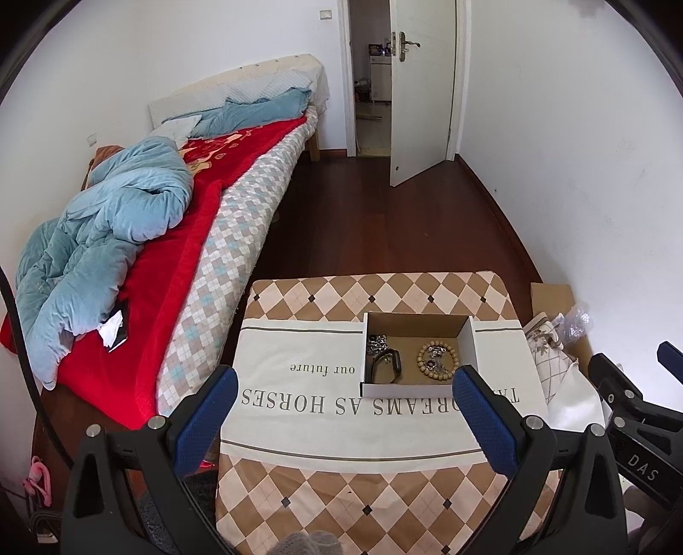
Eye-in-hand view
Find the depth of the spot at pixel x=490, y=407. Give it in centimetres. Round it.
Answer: 7cm
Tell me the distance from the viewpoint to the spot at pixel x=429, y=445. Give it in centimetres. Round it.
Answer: 34cm
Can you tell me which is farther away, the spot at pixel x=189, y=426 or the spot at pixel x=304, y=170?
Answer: the spot at pixel x=304, y=170
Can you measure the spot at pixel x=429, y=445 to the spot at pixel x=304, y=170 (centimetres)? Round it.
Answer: 201cm
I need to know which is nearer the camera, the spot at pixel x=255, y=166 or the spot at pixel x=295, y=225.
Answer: the spot at pixel x=255, y=166
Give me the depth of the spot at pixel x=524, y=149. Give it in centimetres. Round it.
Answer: 97cm
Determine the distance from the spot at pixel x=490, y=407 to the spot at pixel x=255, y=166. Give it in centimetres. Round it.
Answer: 108cm
